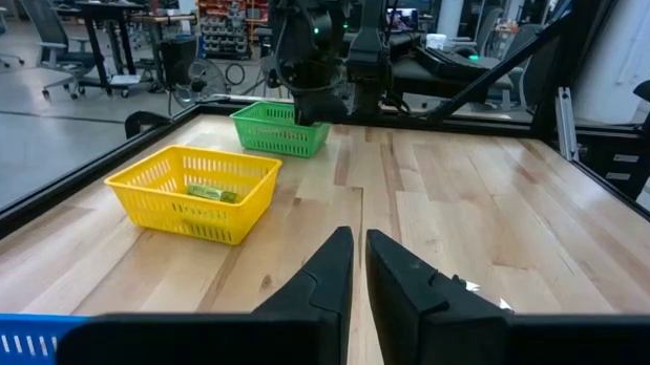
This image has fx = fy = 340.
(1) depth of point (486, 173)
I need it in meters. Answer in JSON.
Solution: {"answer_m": 0.549}
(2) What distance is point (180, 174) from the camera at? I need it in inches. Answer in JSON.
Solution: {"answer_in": 17.5}
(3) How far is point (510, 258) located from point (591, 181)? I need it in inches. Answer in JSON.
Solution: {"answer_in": 12.0}
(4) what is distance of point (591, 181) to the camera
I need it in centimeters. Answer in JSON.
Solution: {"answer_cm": 53.9}
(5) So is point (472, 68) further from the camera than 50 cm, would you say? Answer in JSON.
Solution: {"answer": true}
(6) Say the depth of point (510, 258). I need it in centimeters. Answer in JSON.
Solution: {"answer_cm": 35.9}
